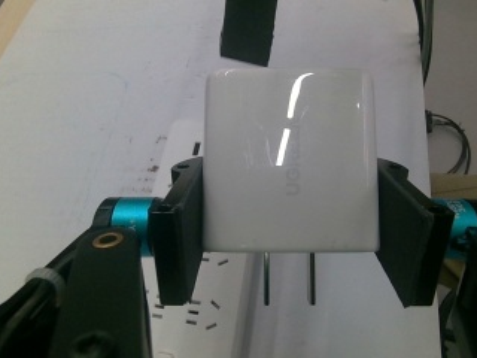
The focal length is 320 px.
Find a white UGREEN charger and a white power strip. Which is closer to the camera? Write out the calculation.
White UGREEN charger: at (289, 160), depth ≈ 9.3 cm
White power strip: at (197, 328), depth ≈ 21.3 cm
Compare the depths: 9.3 < 21.3
Answer: white UGREEN charger
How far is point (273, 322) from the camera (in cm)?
23.3
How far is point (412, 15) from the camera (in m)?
0.330
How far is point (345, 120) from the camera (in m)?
0.094
